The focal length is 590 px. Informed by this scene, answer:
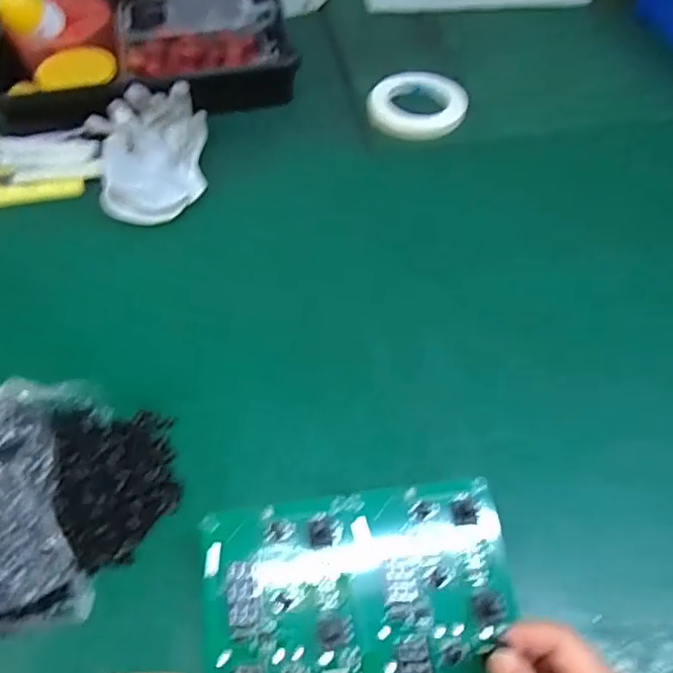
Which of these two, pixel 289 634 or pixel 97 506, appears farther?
pixel 97 506

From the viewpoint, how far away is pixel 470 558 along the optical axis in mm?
390

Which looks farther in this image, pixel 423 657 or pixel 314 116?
pixel 314 116

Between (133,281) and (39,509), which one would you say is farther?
(133,281)

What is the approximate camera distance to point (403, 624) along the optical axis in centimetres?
37.6

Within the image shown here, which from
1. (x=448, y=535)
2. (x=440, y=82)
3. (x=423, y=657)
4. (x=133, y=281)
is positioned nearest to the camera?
(x=423, y=657)

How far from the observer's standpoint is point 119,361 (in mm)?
670

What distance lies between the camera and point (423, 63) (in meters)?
0.814

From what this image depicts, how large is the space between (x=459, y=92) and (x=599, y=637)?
616mm

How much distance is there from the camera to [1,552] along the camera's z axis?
0.401 metres

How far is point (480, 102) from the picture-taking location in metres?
0.746

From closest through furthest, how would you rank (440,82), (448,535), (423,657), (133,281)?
(423,657) < (448,535) < (133,281) < (440,82)

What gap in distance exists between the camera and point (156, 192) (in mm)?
623

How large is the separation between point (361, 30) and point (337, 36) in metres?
0.045

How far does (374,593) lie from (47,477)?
24.2 cm

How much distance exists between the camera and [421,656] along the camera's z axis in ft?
1.175

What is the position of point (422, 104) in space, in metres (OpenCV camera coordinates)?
(0.108, -0.291, 0.738)

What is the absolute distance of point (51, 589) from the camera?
0.396 meters

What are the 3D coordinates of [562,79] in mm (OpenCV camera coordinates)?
(285, -323, 740)

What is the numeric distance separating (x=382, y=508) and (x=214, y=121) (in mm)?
533

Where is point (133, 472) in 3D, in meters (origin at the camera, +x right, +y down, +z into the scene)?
(-0.155, 0.104, 0.448)

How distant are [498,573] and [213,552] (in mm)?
192

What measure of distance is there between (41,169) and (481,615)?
0.636 metres
